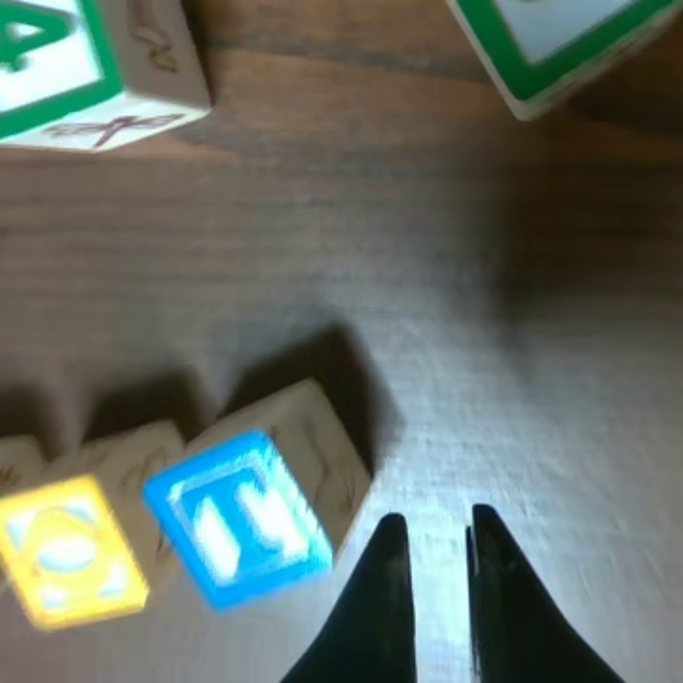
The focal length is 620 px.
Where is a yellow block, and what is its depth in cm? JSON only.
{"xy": [52, 528], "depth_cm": 12.5}
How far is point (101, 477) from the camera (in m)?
0.124
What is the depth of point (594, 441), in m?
0.134
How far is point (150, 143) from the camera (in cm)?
13.4
